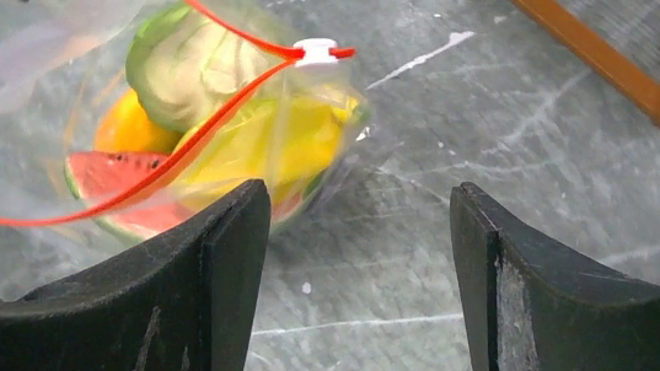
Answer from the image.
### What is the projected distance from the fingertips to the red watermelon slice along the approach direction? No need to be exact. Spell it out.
Eight centimetres.

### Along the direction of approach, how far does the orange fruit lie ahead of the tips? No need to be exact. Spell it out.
Eleven centimetres.

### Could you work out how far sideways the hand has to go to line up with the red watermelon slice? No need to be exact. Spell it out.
Fourteen centimetres left.

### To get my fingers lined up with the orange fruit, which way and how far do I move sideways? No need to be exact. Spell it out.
Fourteen centimetres left.

